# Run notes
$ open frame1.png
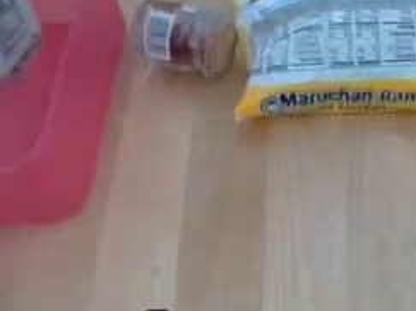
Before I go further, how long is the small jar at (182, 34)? I'd guess 57 mm.
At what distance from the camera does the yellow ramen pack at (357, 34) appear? 310 mm from the camera.
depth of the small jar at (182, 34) Around 335 mm.
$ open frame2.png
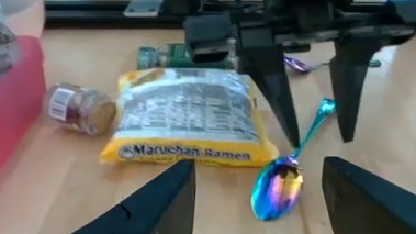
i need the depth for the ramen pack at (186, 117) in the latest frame Estimated at 293 mm.
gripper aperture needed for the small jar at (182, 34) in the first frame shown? It's about 39 mm across.
